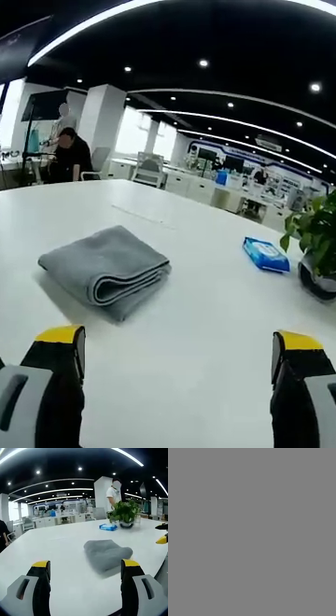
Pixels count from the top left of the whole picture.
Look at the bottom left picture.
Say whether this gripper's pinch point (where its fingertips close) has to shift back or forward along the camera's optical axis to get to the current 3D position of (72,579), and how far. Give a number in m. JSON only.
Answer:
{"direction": "forward", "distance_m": 0.086}

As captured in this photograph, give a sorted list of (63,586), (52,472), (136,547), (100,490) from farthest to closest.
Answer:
(100,490) > (52,472) > (136,547) > (63,586)

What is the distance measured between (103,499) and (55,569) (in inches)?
155.90

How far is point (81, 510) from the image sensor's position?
363.8 centimetres

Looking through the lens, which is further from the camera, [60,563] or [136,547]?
[136,547]

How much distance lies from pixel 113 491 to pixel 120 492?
27.1cm

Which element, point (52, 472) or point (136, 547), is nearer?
point (136, 547)

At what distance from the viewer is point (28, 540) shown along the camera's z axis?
21.99 inches

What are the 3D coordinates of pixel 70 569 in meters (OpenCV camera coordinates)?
(-0.051, 0.148, 0.259)

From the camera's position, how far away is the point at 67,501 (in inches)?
230.05

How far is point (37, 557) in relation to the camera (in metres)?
0.327

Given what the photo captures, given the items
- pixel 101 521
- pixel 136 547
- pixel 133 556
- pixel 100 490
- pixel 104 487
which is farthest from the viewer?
pixel 100 490

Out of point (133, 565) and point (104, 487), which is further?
point (104, 487)

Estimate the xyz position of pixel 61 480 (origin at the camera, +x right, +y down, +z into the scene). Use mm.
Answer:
(-1273, -2847, 3215)

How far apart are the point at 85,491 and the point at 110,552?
21.331ft

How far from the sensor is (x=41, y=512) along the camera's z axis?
4999 mm

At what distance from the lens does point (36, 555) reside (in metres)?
0.344

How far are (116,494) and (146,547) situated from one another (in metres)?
1.712

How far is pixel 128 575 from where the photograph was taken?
0.204 ft

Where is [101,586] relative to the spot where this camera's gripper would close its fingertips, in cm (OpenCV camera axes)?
(5.5, 12.1, 5.1)

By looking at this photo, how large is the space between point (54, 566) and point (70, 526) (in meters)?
0.710

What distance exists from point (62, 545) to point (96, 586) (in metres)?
0.355

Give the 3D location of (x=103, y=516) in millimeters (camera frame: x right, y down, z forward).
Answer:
(704, -551, 2540)

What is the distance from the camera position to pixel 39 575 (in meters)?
0.063

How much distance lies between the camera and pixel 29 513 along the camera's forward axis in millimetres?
5154

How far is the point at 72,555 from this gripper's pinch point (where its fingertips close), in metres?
0.250

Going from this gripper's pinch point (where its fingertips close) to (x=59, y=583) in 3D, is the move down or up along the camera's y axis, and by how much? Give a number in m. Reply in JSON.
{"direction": "down", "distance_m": 0.126}
